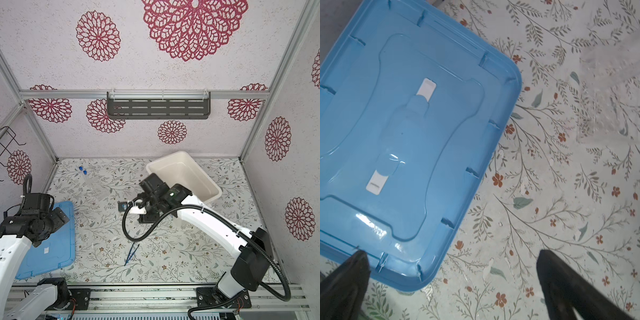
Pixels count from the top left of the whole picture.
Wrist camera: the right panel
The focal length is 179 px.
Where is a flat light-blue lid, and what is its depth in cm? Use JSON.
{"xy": [380, 132], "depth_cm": 24.3}
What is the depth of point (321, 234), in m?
0.23
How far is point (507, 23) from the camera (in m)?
0.29
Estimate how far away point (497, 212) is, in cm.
26.8
